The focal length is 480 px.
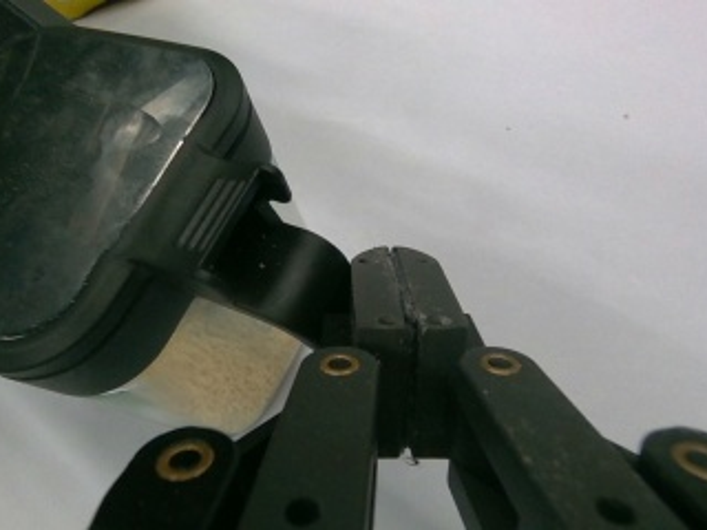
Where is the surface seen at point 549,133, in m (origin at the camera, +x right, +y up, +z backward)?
(0.075, 0.050, -0.183)

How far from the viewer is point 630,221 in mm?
160

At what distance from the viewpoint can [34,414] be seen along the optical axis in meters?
0.174

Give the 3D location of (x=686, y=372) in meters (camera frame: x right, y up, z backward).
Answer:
(0.095, -0.031, -0.136)

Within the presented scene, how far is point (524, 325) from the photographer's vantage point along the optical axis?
0.497 feet

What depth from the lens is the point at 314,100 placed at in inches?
8.55

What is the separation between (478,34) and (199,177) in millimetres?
172

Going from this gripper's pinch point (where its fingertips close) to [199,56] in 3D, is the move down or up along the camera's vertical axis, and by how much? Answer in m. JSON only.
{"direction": "up", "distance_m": 0.051}

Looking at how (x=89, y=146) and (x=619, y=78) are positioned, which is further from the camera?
(x=619, y=78)

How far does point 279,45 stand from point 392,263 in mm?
186

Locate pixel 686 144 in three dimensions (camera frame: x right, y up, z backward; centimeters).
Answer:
(11.8, 4.3, -16.9)

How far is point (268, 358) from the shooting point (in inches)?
6.31

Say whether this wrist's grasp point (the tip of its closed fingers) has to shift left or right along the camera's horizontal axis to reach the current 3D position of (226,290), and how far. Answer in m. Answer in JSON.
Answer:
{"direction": "left", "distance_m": 0.036}

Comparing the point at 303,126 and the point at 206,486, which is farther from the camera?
the point at 303,126

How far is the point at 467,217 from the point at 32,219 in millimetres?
131

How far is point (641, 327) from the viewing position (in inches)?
5.67

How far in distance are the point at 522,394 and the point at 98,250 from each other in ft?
0.256

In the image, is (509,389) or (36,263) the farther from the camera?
(36,263)

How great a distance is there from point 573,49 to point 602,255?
3.85 inches

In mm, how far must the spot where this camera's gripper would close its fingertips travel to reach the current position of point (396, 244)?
64

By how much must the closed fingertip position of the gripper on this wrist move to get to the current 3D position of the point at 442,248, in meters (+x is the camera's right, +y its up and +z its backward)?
(0.023, 0.012, -0.058)

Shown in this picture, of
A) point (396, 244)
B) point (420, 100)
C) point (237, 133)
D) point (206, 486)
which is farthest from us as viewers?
point (420, 100)

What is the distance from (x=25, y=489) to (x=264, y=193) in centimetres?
14.5

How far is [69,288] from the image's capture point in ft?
0.290

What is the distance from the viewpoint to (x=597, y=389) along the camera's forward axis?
13.9 centimetres

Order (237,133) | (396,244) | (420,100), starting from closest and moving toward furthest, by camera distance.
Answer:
(237,133), (396,244), (420,100)

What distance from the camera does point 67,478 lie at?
0.160 metres
